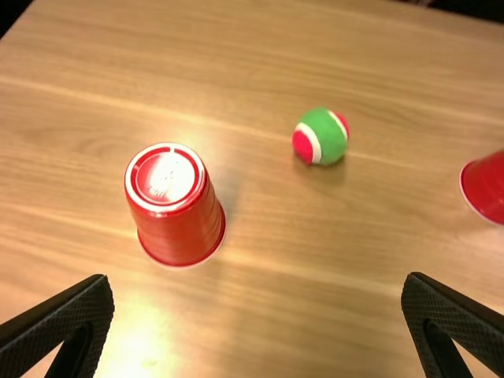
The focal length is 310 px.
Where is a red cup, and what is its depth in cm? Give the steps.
Pixel: (177, 212)
Edge pixels: (133, 218), (213, 191)
Apparent size = √((213 − 133)² + (218 − 191)²) = 84 px
True size ≈ 6.6 cm
Distance from the camera = focal length × true size / apparent size = 310 × 6.6 / 84 = 24.4 cm
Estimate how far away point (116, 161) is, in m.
0.358
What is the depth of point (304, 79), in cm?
44.5
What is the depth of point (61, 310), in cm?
6.6
